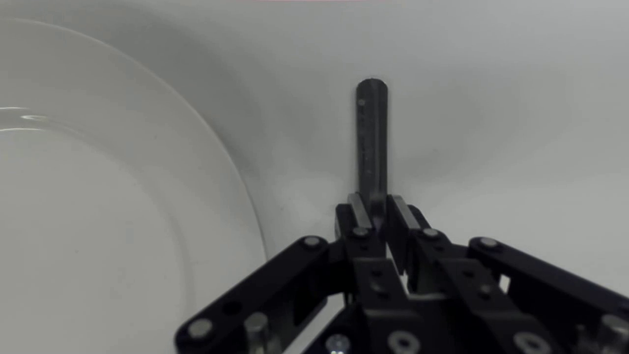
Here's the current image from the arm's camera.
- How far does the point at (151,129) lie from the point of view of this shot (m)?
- Approximately 0.153 m.
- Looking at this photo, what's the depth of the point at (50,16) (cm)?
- About 17.4 cm.
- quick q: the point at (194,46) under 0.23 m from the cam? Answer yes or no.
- Yes
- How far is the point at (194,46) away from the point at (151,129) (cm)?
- The distance is about 5.0 cm.
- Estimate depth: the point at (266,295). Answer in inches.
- 3.6 in from the camera.
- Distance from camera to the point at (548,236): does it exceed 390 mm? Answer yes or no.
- No
